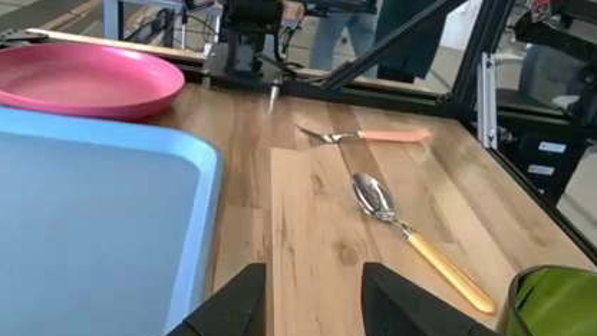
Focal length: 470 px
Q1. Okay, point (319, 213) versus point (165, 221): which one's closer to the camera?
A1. Point (165, 221).

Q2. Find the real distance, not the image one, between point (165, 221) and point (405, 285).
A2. 331 mm.

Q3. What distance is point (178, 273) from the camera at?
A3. 339 mm.

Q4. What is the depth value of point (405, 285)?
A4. 92 mm.

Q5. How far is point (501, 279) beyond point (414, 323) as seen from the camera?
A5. 332 mm.

